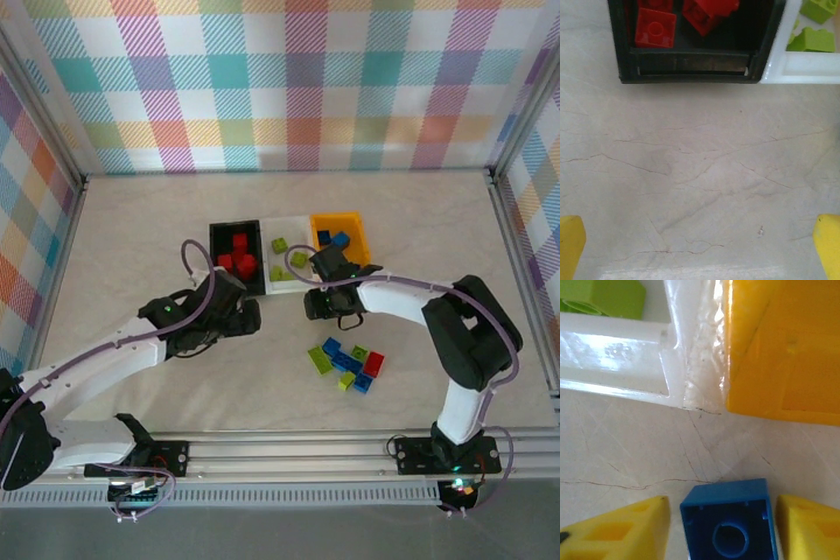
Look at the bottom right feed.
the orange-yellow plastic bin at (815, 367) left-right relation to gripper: Right.
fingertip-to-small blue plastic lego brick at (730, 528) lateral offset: Right: 0.003 m.
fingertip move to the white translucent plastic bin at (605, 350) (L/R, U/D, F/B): Left: 0.032 m, up: 0.062 m, back: 0.005 m.
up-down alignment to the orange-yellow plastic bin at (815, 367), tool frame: Up: 0.061 m.
